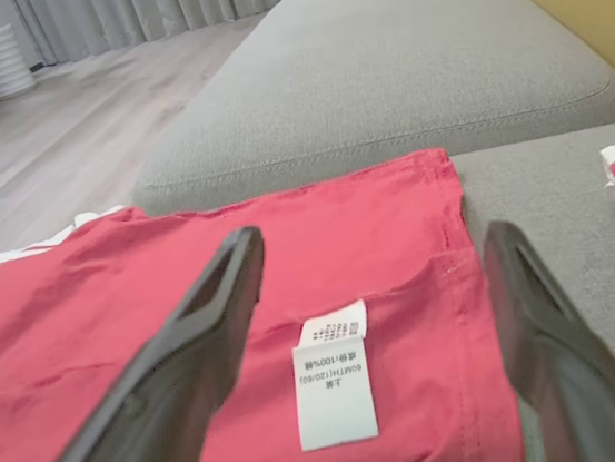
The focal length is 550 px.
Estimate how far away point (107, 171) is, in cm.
163.2
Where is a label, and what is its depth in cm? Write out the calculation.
Location: (333, 376)
Edges: (295, 379), (367, 371)
Size in pixels = sqrt((367 - 295)^2 + (379 - 371)^2) = 72 px
Real size ≈ 2.6 cm
Depth = focal length * real size / size in pixels = 550 * 2.6 / 72 = 19.9 cm
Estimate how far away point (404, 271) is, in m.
0.255
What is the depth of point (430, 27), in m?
0.742
